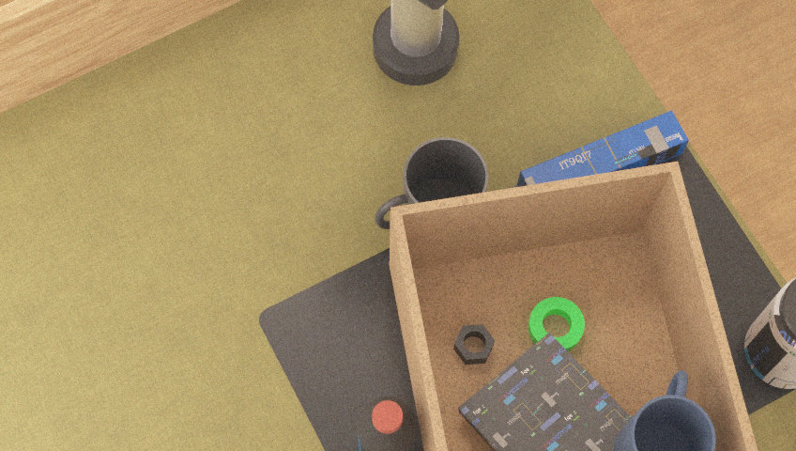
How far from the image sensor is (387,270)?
5.097 feet

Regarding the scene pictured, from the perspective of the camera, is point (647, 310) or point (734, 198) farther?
point (734, 198)

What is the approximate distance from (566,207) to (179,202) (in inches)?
17.53

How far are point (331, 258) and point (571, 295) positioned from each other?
0.890ft

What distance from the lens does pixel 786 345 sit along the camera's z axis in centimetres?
140.0

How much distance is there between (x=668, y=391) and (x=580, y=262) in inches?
8.19

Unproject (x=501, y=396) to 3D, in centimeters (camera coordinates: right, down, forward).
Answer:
(11.0, 18.0, 146.3)

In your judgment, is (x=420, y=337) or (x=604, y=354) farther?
(x=604, y=354)

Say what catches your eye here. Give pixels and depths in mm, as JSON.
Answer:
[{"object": "box", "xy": [615, 152], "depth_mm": 1568}, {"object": "nut", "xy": [476, 333], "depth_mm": 1510}]

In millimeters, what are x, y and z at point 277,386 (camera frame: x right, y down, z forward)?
(-131, 175, 1504)

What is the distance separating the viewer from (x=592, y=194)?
143.8 cm

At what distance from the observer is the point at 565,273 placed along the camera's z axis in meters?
1.551

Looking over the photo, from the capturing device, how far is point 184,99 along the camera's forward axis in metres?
1.630

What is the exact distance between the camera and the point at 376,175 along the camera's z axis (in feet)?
5.241

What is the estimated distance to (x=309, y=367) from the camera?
151.1 cm

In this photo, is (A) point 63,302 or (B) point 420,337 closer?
(B) point 420,337

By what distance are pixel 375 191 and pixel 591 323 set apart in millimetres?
288

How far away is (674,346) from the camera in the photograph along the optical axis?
151.1 cm
